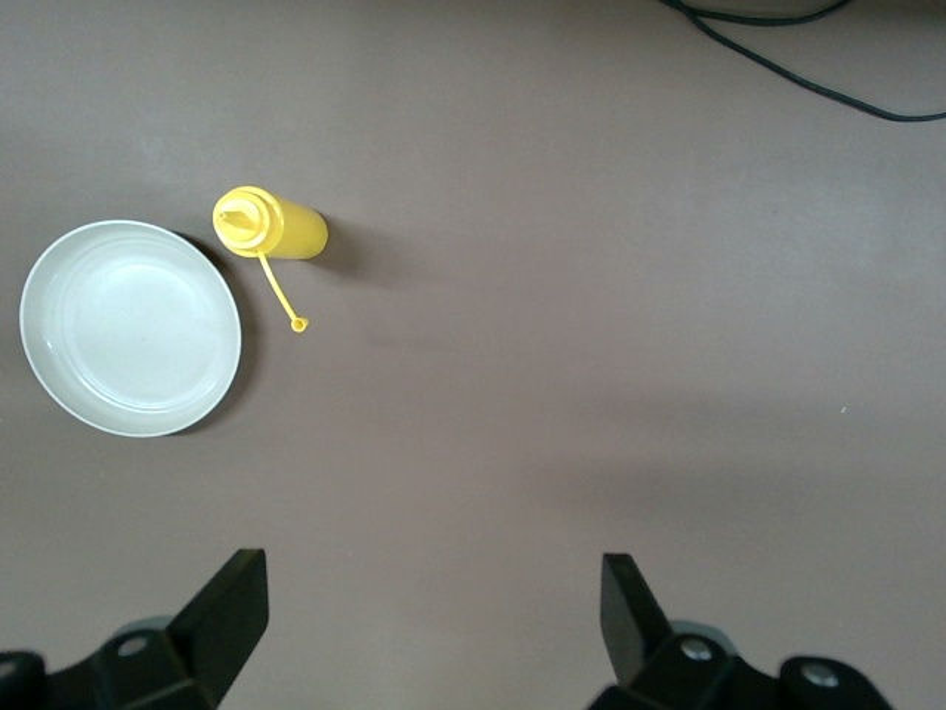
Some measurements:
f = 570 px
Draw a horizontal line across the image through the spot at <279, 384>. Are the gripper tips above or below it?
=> Below.
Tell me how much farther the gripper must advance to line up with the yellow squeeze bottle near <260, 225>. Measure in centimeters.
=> About 24.1 centimeters.
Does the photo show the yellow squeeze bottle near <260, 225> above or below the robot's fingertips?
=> Above.
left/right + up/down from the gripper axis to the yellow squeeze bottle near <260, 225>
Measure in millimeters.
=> Left by 134 millimeters, up by 123 millimeters.
